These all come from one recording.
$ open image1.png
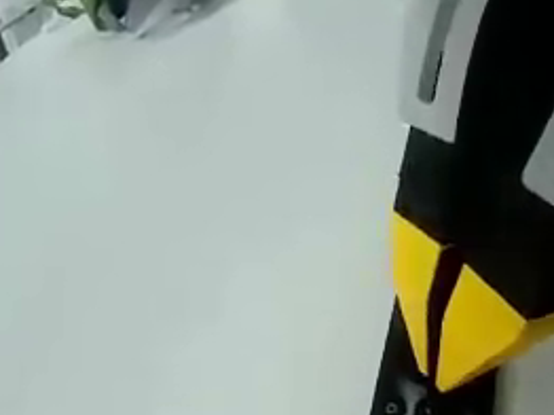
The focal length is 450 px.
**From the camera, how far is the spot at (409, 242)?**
119mm

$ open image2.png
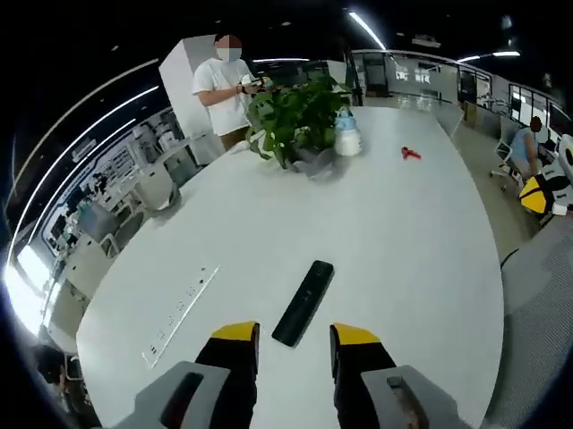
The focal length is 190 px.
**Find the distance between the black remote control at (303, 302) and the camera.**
279mm

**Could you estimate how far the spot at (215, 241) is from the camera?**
444mm

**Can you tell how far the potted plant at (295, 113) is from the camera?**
466mm

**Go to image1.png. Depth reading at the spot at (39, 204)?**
307mm

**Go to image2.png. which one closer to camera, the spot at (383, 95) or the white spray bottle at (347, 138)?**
the white spray bottle at (347, 138)

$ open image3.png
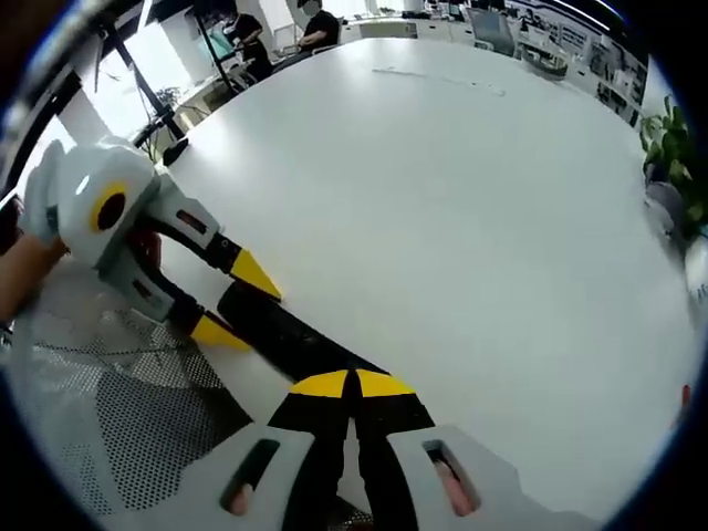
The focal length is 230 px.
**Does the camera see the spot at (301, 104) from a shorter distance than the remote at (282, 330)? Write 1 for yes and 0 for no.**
0

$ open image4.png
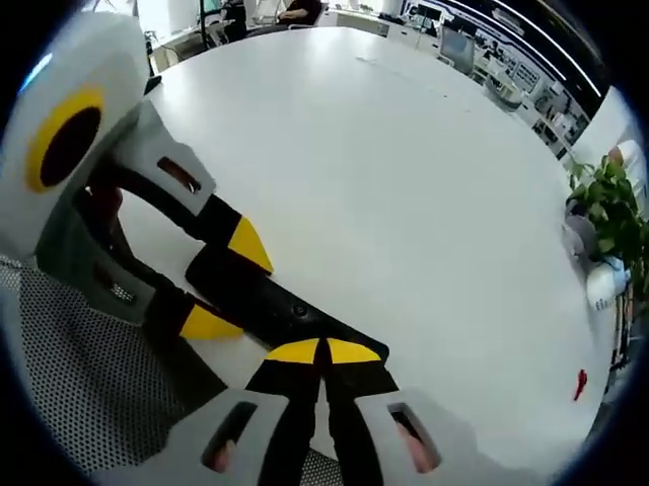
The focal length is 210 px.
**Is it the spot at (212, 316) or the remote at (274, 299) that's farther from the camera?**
the remote at (274, 299)

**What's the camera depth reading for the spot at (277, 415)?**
49mm

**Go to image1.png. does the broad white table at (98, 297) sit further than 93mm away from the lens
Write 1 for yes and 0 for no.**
1

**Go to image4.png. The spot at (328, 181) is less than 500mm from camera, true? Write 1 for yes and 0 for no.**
1

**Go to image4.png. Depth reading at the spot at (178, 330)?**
103mm

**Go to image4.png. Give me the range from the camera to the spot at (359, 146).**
243mm

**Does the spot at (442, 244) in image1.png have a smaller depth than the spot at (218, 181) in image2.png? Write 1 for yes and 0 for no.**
1

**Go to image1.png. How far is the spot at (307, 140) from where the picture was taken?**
270mm

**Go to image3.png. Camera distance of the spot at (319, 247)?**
199mm

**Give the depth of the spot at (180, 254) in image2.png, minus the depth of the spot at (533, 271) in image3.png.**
298mm

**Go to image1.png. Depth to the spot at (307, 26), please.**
415mm

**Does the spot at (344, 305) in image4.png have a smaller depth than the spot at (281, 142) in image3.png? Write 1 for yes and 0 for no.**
1

